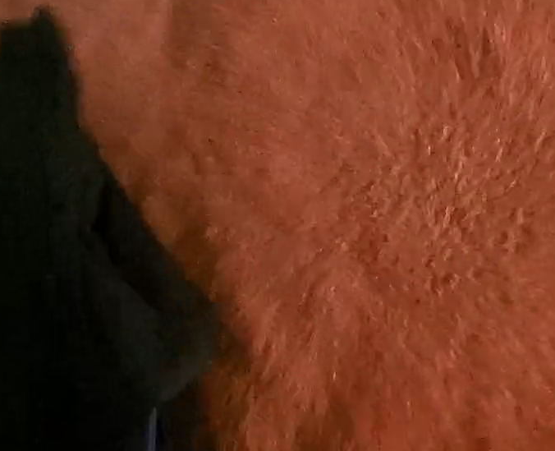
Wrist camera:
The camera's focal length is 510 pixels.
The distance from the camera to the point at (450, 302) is 13 centimeters.
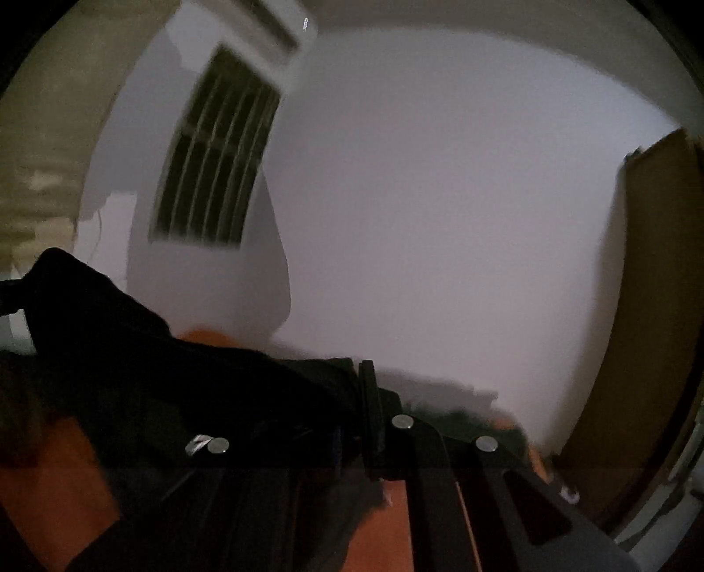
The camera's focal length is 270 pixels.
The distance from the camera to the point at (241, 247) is 127 centimeters.
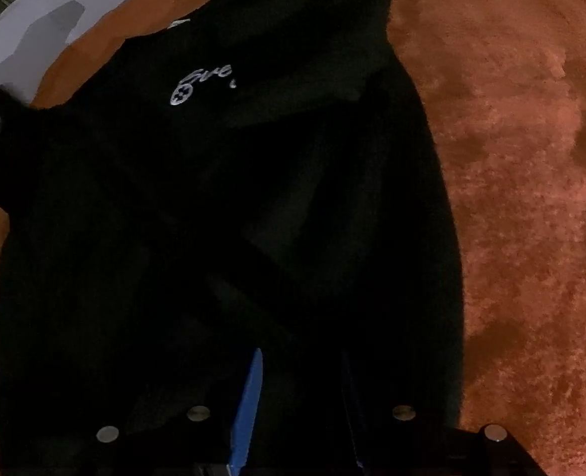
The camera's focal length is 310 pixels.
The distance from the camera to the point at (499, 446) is 5 centimeters.
